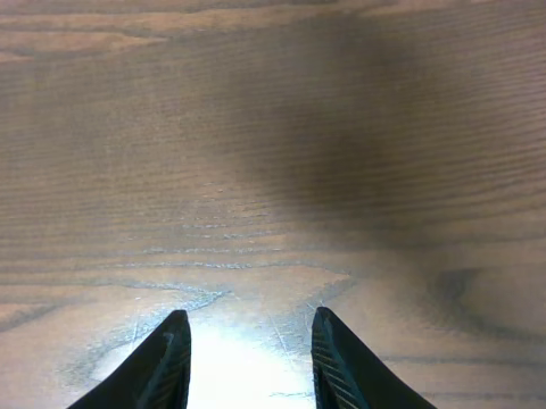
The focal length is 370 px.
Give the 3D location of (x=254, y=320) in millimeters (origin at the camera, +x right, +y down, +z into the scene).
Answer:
(-12, 74, 235)

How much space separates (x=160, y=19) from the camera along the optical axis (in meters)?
0.263

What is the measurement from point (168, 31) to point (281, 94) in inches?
3.76

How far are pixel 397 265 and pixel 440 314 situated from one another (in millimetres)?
39

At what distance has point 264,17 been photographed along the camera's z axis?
0.863 ft

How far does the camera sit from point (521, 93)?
25.5 cm

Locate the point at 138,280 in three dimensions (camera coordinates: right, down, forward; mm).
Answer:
(-89, 50, 238)

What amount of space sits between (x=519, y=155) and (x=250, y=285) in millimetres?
195

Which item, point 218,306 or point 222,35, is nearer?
point 218,306

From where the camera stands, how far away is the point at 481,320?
236mm

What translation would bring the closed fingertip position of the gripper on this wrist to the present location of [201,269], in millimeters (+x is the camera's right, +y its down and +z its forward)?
(-40, 8, 145)

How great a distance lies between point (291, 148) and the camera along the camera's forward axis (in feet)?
0.821

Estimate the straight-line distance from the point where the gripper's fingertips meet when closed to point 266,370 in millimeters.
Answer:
154

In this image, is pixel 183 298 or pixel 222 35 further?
pixel 222 35

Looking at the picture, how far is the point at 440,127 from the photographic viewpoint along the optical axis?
252mm

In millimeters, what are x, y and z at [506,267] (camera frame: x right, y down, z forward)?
(146, 40, 240)

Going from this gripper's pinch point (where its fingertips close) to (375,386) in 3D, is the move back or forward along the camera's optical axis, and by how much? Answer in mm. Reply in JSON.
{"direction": "back", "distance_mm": 32}

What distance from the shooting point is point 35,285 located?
23.7 cm

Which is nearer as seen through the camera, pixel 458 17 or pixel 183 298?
pixel 183 298

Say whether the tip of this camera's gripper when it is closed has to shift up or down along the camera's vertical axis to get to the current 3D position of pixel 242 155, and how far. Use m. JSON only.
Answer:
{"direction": "up", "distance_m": 0.068}

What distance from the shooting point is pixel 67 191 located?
24.6 centimetres

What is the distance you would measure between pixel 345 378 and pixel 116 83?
25.7 cm

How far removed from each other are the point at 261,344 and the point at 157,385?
176mm

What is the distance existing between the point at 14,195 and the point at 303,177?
0.201 meters

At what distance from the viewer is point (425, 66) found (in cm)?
25.8
